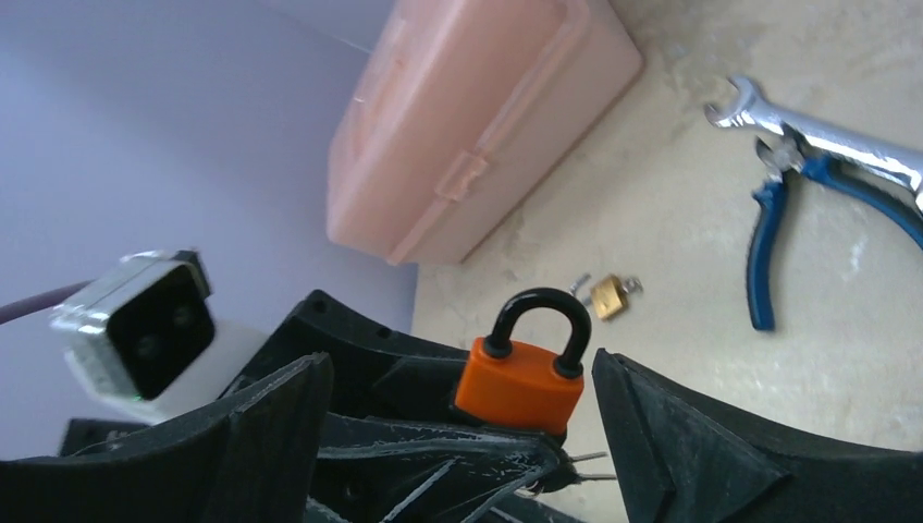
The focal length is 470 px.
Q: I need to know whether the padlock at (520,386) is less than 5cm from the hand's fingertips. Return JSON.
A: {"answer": true}
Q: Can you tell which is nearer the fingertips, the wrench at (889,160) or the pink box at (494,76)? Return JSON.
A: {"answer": "wrench"}
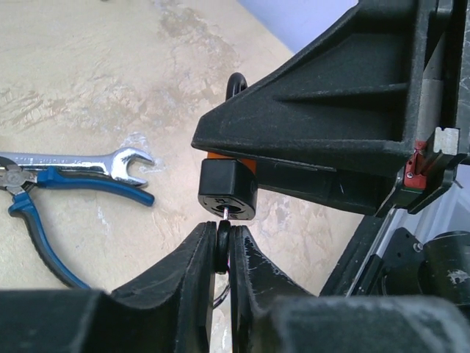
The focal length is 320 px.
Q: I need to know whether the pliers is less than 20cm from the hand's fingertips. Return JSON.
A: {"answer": false}
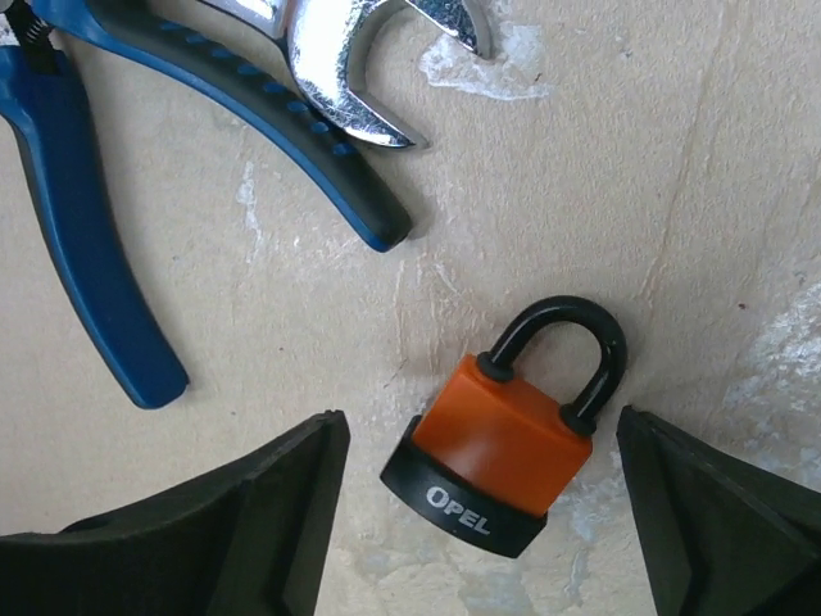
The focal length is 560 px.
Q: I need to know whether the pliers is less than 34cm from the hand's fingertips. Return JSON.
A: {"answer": true}
